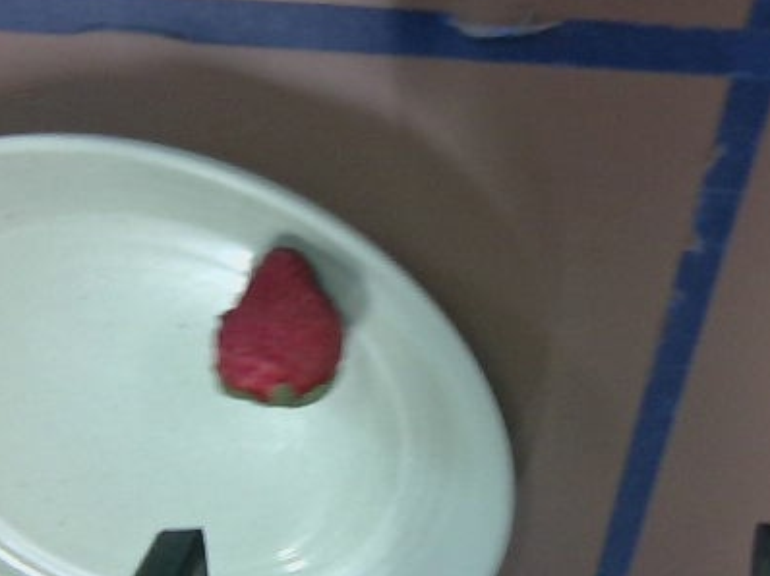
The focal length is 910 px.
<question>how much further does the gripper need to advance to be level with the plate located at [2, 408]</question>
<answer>0.085m.</answer>
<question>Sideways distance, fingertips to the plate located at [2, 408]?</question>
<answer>0.124m left or so.</answer>
